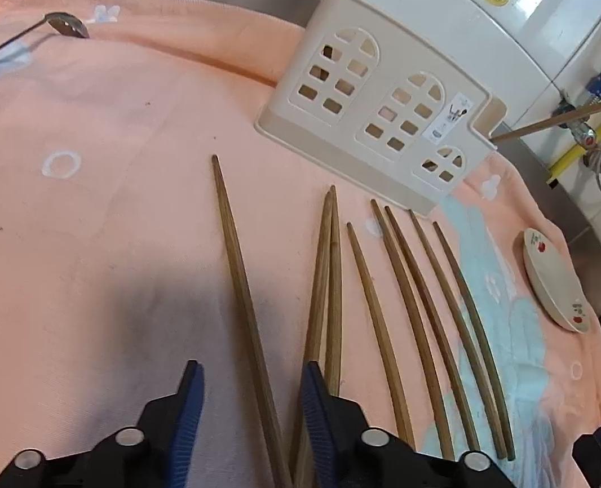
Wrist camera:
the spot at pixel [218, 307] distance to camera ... 17 centimeters
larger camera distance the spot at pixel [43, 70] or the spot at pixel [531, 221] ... the spot at pixel [531, 221]
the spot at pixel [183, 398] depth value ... 9 centimeters
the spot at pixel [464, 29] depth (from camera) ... 34 centimeters
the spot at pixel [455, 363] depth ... 24 centimeters
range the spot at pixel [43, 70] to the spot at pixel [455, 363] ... 41 centimeters
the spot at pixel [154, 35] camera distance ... 30 centimeters
